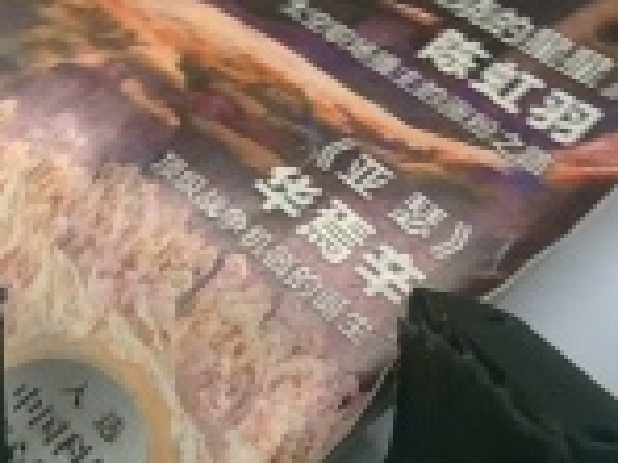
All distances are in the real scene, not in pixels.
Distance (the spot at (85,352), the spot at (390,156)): 5.3 centimetres
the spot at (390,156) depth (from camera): 14.1 centimetres
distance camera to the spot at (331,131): 14.3 centimetres
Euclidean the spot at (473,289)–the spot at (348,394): 2.2 centimetres
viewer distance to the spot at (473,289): 11.3 centimetres
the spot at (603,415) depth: 7.8 centimetres
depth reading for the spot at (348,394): 10.1 centimetres
